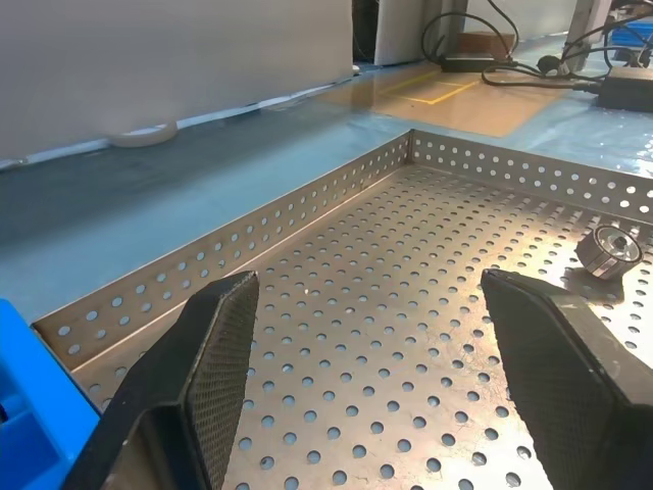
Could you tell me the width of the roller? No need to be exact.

Something like 0.04 m.

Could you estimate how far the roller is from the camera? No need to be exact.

Looks like 0.28 m.

